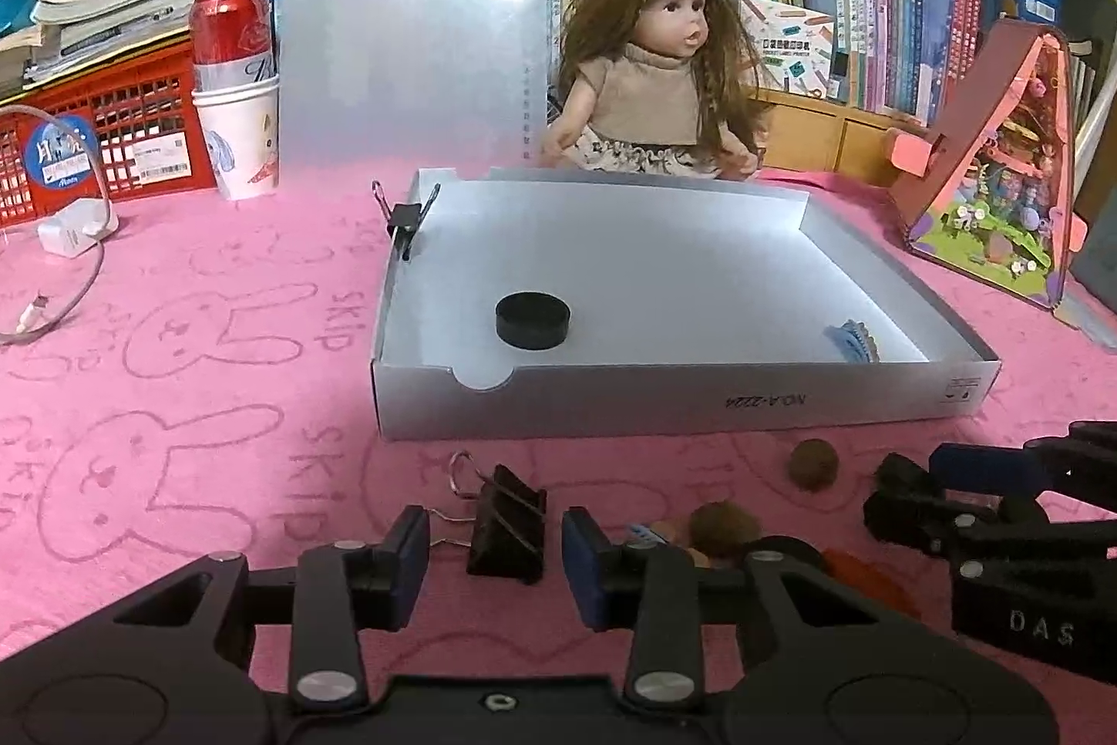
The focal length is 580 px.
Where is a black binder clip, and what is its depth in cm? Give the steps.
Pixel: (508, 526)
Endpoints: (474, 575), (513, 472)
Size in pixels = √((513 − 474)² + (575 − 472)²) = 110 px
Real size ≈ 3.4 cm
Distance from the camera = focal length × real size ÷ size in pixels = 580 × 3.4 ÷ 110 = 17.9 cm
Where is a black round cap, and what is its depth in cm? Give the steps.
Pixel: (533, 320)
Endpoints: (496, 321), (569, 321)
Size in pixels = 569 − 496 = 73 px
Real size ≈ 3.3 cm
Distance from the camera = focal length × real size ÷ size in pixels = 580 × 3.3 ÷ 73 = 26.2 cm
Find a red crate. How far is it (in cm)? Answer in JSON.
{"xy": [139, 98], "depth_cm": 40.7}
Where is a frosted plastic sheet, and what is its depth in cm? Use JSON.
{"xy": [414, 0], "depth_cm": 39.1}
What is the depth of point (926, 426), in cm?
22.3
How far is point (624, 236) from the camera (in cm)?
35.6
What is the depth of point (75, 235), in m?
0.349
